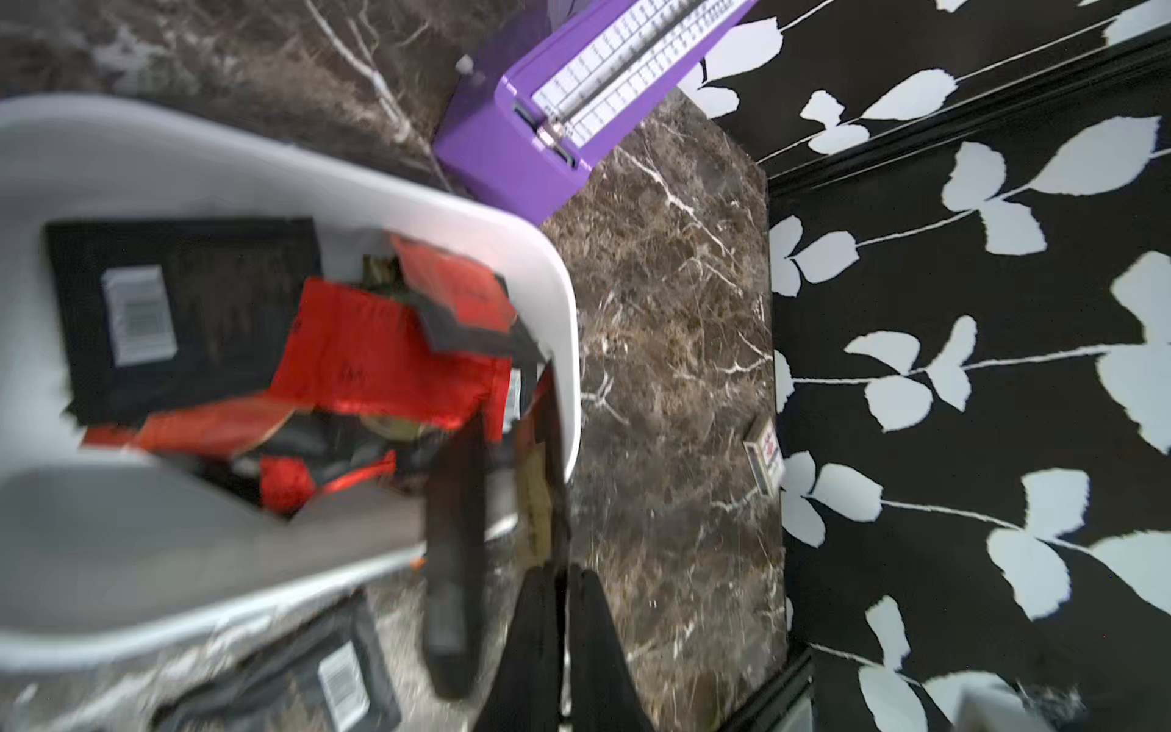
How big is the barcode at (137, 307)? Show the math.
True size: about 3.6 cm
Opposite edges: (131, 267), (146, 362)
Size in pixels = sqrt((146 - 131)^2 + (362 - 267)^2) = 96 px
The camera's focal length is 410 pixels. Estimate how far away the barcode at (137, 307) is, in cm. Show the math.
Distance = focal length * true size / size in pixels = 410 * 3.6 / 96 = 15.4 cm
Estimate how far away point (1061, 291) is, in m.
0.486
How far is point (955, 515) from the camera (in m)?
0.538
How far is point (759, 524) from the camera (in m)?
0.562
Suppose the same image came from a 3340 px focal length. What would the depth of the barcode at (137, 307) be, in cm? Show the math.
Distance = focal length * true size / size in pixels = 3340 * 3.6 / 96 = 125.2 cm
